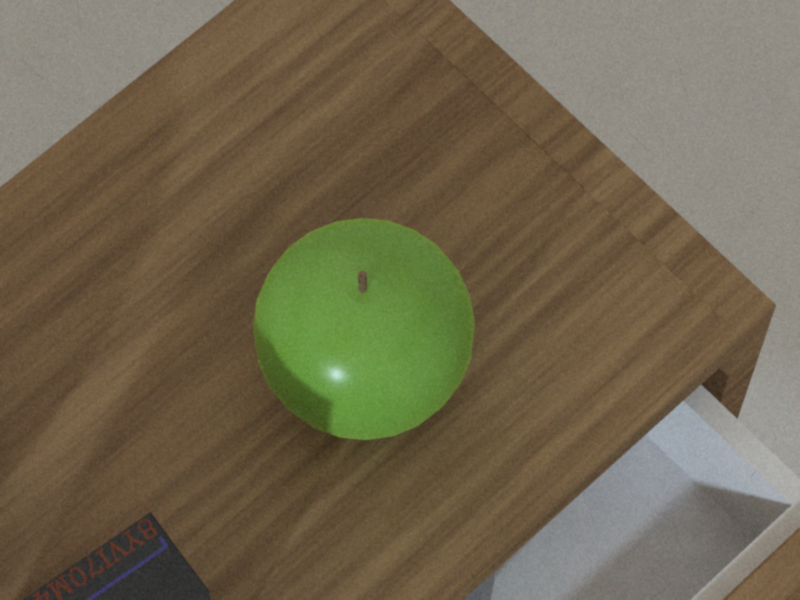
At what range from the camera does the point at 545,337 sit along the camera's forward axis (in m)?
0.810

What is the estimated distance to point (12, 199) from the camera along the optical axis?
0.828 meters

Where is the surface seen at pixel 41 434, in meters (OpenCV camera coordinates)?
(-0.108, 0.041, 0.798)

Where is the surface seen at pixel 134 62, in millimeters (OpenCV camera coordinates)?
(-216, -193, 2154)

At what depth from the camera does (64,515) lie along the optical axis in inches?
31.02

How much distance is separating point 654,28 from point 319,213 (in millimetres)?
1374

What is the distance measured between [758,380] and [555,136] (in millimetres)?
1236

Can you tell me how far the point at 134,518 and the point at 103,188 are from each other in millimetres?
110

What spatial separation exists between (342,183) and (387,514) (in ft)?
0.361

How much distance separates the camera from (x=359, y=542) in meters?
0.785

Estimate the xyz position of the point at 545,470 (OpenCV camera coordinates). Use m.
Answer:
(0.044, 0.051, 0.794)

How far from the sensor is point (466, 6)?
2.174 m

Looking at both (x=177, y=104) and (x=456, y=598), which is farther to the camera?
(x=177, y=104)

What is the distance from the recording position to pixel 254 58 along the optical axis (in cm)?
84.8

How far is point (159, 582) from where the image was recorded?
0.707 m

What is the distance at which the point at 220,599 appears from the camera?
778mm

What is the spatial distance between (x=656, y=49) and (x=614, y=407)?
1385 millimetres

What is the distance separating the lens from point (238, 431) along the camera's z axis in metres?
0.798

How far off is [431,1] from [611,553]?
189 millimetres
